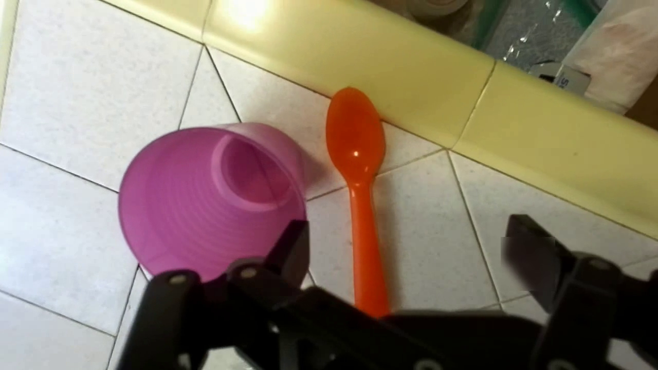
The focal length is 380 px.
Input: Which has the larger depth value, the orange spoon at column 364, row 216 or the surface at column 280, row 335? Use a full sentence.
Output: From the camera's viewpoint, the farther of the orange spoon at column 364, row 216 and the surface at column 280, row 335 is the orange spoon at column 364, row 216.
Input: depth of the surface at column 375, row 158
Use a full sentence.
Output: The surface at column 375, row 158 is at a depth of 215 millimetres.
Input: Which one is more in the foreground, the surface at column 343, row 150 or the surface at column 67, row 255? Use a full sentence.
Output: Of the surface at column 343, row 150 and the surface at column 67, row 255, the one in front from the camera's view is the surface at column 343, row 150.
Input: Depth estimate for the surface at column 542, row 140, please. Use a full sentence.
Output: Relative to the camera, the surface at column 542, row 140 sits at a depth of 212 millimetres.
Input: Does the surface at column 581, row 264 appear closer to the camera than the surface at column 100, row 121 in this picture?
Output: Yes.
